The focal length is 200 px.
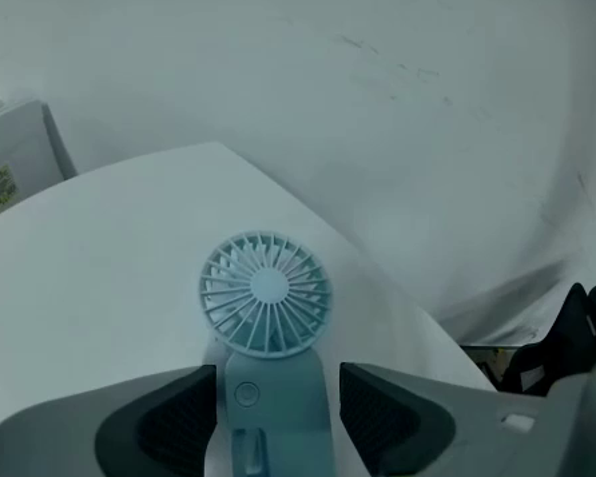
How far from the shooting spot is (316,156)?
352 millimetres

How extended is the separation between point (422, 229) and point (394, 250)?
0.296ft

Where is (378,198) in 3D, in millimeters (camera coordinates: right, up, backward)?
(165, 84, -403)

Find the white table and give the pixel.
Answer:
(54, 279)

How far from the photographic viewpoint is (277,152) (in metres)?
0.348

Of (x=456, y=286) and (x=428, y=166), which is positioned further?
(x=456, y=286)

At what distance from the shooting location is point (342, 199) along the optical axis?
41.1cm

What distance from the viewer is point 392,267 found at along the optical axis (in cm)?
55.1

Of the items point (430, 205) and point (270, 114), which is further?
point (430, 205)

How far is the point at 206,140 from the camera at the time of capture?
32.8 cm

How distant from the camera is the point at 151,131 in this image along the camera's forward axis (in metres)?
0.305

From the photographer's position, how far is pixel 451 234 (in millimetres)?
457

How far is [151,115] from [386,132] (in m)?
0.407

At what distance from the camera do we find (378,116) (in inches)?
11.67

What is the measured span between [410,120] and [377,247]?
0.301 meters

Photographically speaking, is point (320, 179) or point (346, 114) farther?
point (320, 179)

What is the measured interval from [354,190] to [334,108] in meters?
0.157

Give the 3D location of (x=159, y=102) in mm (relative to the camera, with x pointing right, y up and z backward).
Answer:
(-228, 242, -272)

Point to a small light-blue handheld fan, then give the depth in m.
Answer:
[266, 362], 0.077 m
